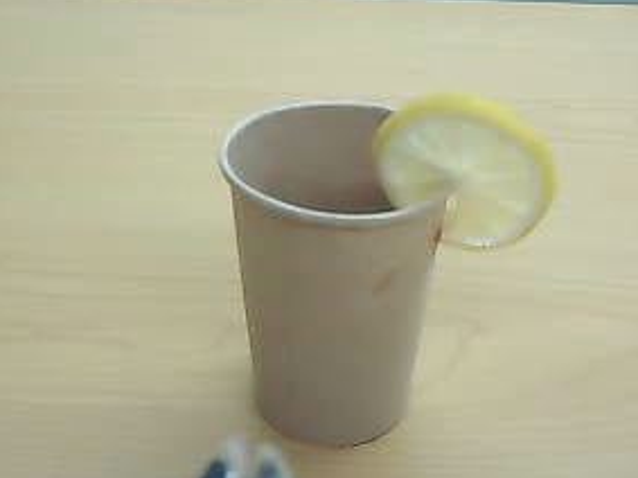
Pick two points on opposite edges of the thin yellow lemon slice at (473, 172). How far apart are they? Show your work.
True size ≈ 5.3 cm
Endpoints: (388, 117), (543, 218)
Size in the image = √((543 - 388)² + (218 - 117)²) = 185 px
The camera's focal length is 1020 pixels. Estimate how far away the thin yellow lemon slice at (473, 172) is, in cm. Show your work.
Distance = focal length · true size / size in the image = 1020 · 5.3 / 185 = 29.2 cm
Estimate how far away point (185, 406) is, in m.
0.343
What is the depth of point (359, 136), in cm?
34.6
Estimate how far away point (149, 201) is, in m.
0.462
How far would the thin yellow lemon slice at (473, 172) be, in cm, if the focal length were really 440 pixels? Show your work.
Distance = focal length · true size / size in the image = 440 · 5.3 / 185 = 12.6 cm
